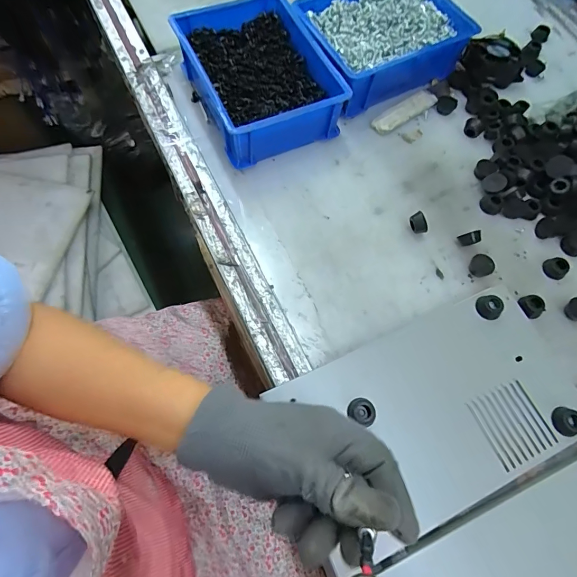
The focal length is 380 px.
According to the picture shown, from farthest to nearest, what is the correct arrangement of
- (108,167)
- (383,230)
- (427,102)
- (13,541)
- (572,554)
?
(108,167) > (427,102) > (383,230) > (572,554) > (13,541)

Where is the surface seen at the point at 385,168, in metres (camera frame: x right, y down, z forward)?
(0.117, -0.144, 0.459)

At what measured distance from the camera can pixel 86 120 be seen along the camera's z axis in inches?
47.13

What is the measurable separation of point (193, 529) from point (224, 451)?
8.66 inches

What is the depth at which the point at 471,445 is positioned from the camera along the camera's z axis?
335mm

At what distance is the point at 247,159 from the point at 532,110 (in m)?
0.358

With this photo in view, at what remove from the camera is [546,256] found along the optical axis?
0.424 meters

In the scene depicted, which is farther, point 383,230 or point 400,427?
point 383,230

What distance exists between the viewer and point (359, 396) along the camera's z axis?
1.122 feet

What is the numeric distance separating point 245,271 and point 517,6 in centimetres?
59.7

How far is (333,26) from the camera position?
47.9cm

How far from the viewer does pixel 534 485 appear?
326 mm

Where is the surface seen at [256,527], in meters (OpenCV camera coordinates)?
(-0.035, 0.259, 0.414)

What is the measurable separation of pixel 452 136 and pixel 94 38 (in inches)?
37.21

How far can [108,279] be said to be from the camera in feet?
3.350

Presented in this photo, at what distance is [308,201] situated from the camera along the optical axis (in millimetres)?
430

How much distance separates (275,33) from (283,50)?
0.089ft

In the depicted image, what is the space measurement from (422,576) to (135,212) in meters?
1.282

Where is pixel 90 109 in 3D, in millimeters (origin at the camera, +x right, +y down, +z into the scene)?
(-605, -548, 1164)

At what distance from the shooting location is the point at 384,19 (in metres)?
0.493

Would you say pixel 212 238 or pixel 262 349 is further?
pixel 212 238

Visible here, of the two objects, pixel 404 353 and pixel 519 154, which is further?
pixel 519 154

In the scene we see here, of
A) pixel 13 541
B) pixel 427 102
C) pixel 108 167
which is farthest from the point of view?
pixel 108 167
